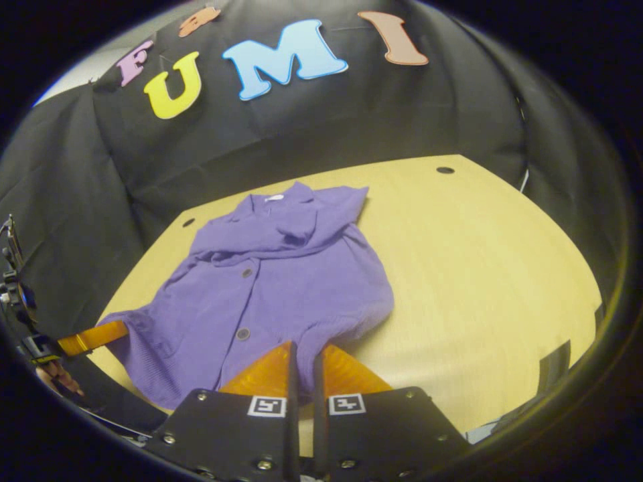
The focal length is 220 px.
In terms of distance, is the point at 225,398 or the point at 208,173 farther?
the point at 208,173

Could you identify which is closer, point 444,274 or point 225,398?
point 225,398

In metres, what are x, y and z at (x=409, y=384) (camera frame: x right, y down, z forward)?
(0.088, 0.152, 0.147)

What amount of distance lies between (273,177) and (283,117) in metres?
0.24

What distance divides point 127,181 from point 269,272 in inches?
42.05

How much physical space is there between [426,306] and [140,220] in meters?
1.32

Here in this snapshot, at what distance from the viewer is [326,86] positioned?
46.2 cm

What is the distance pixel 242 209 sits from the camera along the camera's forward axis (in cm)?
53.1

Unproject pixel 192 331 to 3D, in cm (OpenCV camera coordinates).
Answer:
(-17.2, 13.9, 22.7)

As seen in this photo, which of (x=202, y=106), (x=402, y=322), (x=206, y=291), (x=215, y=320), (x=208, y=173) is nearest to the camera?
(x=402, y=322)

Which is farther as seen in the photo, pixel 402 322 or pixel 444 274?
pixel 444 274

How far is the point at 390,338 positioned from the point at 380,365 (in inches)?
1.42

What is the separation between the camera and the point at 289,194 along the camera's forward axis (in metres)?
0.53

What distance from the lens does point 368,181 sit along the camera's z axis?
1.742 feet

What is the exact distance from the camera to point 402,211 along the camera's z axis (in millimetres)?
382

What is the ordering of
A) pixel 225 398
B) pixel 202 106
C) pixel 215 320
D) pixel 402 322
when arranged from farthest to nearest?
pixel 202 106 → pixel 215 320 → pixel 402 322 → pixel 225 398

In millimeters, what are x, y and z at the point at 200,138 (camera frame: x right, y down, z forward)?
(-420, -423, 594)

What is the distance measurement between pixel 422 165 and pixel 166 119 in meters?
0.92

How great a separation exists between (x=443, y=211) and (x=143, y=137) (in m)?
1.10

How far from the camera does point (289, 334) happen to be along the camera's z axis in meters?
0.21

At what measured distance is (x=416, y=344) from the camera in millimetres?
182

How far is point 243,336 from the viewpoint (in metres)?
0.22

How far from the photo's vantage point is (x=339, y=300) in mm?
242
